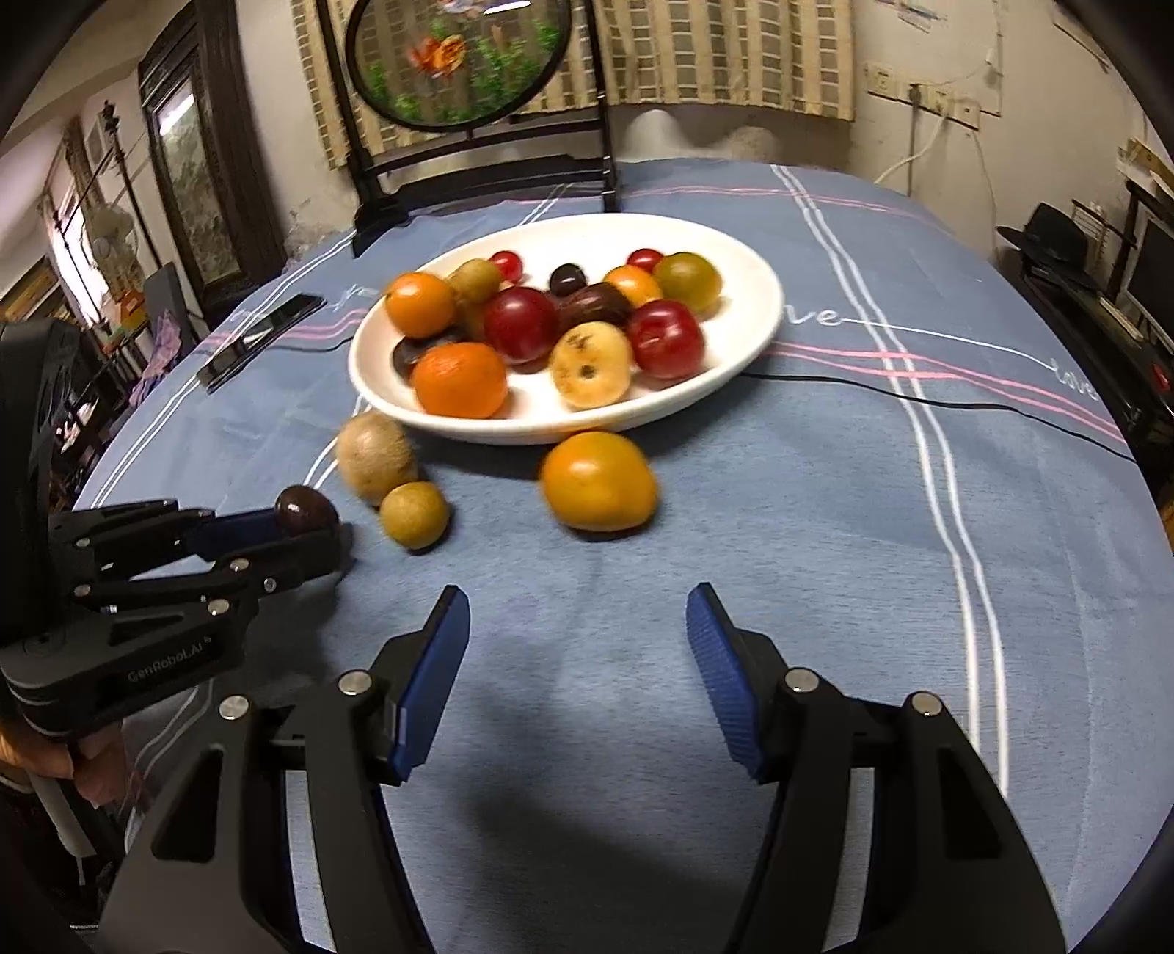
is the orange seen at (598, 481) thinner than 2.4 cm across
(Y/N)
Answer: N
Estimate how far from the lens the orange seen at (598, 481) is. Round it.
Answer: ~15 cm
